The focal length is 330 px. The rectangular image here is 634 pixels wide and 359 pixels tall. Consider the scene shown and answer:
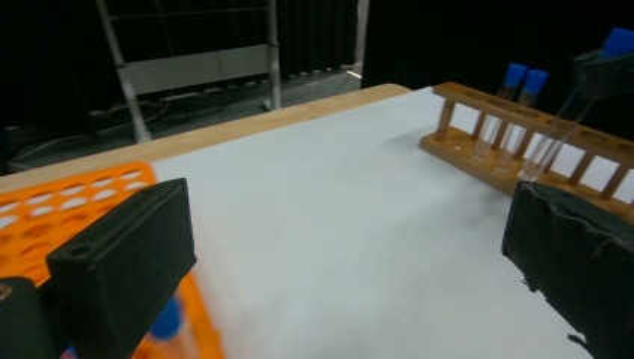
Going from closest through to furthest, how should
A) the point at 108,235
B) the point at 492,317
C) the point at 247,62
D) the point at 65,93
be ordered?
1. the point at 108,235
2. the point at 492,317
3. the point at 65,93
4. the point at 247,62

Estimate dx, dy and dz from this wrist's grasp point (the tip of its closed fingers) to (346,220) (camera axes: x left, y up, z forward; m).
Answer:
(-0.019, -0.032, 0.206)

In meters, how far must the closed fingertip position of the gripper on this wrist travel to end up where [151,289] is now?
0.065

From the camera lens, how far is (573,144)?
0.972 ft

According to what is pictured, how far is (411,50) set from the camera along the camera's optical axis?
4.318ft

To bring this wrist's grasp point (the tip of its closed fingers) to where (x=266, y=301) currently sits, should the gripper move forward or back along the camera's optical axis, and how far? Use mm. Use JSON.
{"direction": "forward", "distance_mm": 132}

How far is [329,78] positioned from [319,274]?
7.777ft

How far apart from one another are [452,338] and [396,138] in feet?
0.951

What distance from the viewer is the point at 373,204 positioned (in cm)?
34.2

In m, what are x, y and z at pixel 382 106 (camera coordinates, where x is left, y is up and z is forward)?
(-0.109, 0.124, 0.548)

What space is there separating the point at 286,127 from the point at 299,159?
8.7cm

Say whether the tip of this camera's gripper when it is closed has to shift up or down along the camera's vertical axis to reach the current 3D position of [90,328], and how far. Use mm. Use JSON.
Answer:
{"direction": "down", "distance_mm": 19}

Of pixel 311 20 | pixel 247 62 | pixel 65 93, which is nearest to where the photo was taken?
pixel 65 93

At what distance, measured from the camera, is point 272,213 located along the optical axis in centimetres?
32.6

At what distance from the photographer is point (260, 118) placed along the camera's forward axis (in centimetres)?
54.3

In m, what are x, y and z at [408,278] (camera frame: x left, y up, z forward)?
(-0.075, -0.081, 0.265)

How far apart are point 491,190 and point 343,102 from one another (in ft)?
1.075

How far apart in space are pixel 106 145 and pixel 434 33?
1597 millimetres

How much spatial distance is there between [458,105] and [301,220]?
392 mm

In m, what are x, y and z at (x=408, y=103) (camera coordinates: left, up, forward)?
(-0.159, 0.132, 0.563)

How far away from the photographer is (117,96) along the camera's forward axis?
1893 mm

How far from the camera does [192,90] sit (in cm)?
208.9

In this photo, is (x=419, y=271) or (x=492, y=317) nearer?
(x=492, y=317)

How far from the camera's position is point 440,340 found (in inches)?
8.81

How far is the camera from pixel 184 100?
2054 millimetres

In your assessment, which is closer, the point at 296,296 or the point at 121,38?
the point at 296,296

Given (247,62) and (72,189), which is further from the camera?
(247,62)
